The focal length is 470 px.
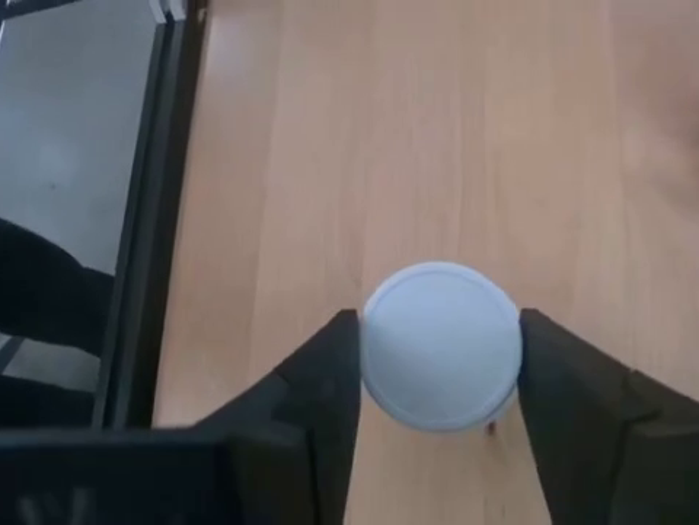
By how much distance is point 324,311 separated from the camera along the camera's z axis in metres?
0.188

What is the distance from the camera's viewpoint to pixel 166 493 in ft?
0.117

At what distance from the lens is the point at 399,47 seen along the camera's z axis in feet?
0.658

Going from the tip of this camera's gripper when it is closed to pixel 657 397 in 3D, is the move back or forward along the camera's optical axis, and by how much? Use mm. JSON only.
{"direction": "back", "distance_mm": 45}

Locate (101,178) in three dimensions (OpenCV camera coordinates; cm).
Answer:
(-14.5, -4.9, 28.7)

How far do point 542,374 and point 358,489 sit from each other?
10.9 cm

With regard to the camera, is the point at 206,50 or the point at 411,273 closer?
the point at 411,273

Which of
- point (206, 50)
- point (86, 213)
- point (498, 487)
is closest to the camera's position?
point (498, 487)

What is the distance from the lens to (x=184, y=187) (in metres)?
0.232

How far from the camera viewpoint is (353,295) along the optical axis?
18.5 centimetres

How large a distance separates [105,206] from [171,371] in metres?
0.120

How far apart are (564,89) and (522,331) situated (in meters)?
0.118

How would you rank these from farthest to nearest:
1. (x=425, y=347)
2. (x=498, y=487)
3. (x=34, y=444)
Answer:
(x=498, y=487)
(x=425, y=347)
(x=34, y=444)

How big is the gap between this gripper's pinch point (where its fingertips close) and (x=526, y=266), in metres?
0.070

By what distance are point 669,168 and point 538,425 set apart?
11.4cm

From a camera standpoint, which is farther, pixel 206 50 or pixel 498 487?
pixel 206 50

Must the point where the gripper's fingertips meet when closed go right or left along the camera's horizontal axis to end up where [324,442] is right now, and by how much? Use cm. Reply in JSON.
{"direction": "left", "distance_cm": 2.3}

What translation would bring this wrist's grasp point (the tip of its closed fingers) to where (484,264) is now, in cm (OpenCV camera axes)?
(3.0, -1.8, 5.9)

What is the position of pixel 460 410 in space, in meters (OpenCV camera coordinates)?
(0.023, 0.030, 0.094)

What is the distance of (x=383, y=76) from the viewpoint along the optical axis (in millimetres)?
201

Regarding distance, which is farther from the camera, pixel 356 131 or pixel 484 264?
pixel 356 131

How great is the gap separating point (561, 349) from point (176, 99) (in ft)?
0.743

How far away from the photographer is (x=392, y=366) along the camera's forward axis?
0.322 ft

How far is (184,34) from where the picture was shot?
251mm

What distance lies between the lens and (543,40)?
0.176 m

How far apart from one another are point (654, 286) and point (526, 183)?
0.055 meters

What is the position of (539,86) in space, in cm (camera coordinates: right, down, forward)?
(7.2, -6.6, 17.3)
